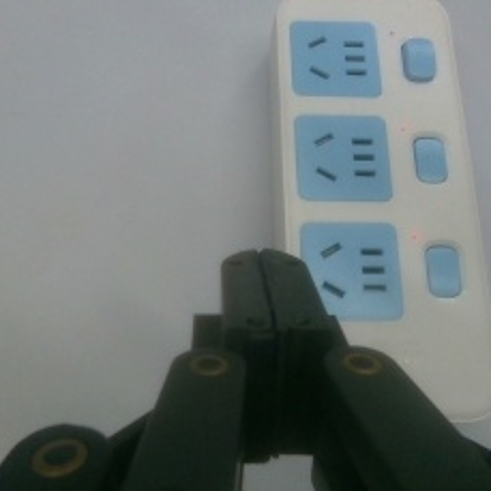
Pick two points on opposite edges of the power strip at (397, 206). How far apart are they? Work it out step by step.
True span ≈ 7.2 cm
Endpoints: (277, 223), (474, 196)
Span in pixels = √((474 - 277)² + (223 - 196)²) = 199 px
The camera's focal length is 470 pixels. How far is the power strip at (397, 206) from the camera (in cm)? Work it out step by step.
Depth = focal length × true span / span in pixels = 470 × 7.2 / 199 = 17.0 cm
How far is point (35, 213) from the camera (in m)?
0.191
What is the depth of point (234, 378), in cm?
6.9
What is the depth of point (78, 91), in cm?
20.5
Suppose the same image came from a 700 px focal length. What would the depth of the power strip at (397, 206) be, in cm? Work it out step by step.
Depth = focal length × true span / span in pixels = 700 × 7.2 / 199 = 25.3 cm
